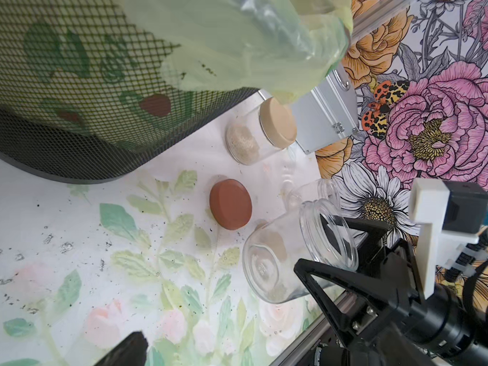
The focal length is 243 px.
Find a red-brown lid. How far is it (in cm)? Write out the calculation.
Location: (230, 205)
Opposite edges: (220, 181), (240, 227)
Size in pixels = √((240 − 220)² + (227 − 181)²) = 50 px
Actual size ≈ 8.1 cm
Distance from the camera = focal length × actual size / size in pixels = 243 × 8.1 / 50 = 39.4 cm
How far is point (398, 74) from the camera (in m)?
0.69
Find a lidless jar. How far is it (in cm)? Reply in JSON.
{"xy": [276, 262], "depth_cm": 25.6}
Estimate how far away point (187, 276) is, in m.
0.34
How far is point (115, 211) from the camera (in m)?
0.28
